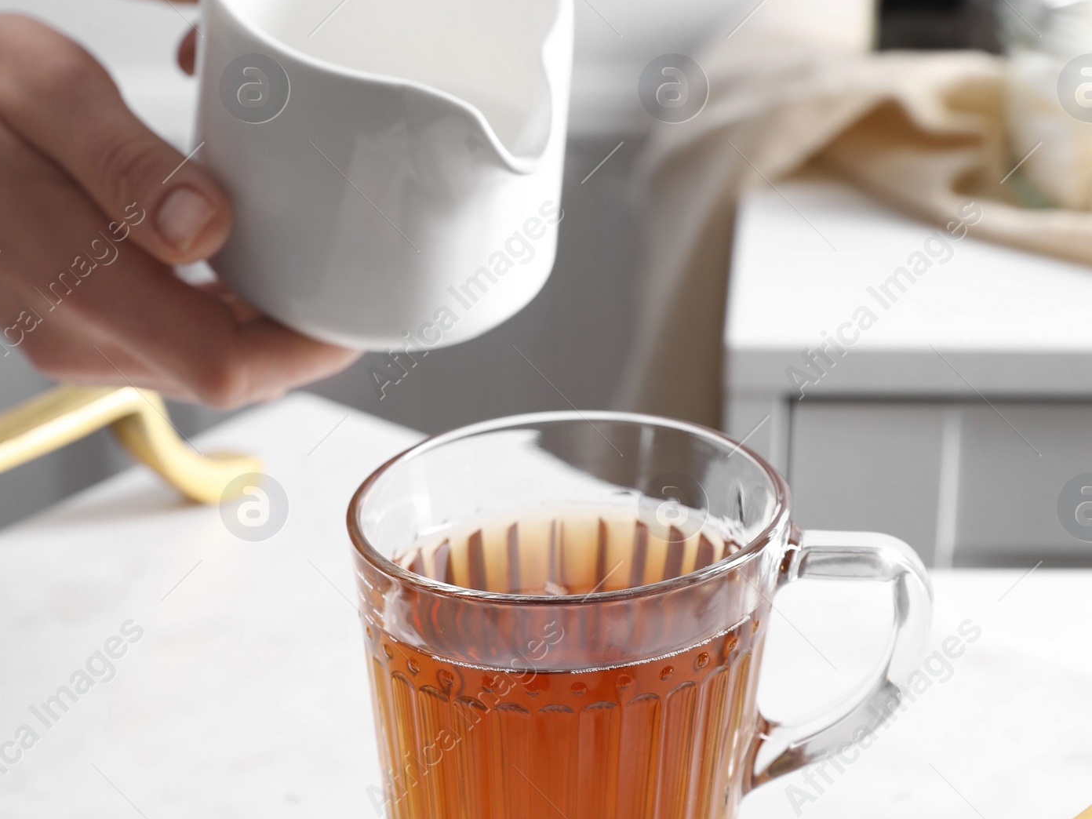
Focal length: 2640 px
[request] What's the camera's distance to the point at 502,465? In cm, please.
[reply] around 51.5 cm
[request] Measure the point at 675,718 to the clear glass mug at 584,683, straight line. In cm, please.
[reply] around 2.1 cm
[request] What's the camera's distance to the white ceramic milk jug? In cm, please.
[reply] around 49.9 cm
[request] Checking: how far is the clear glass mug at 584,683 from my camera right now? In cm, please.
[reply] around 46.6 cm
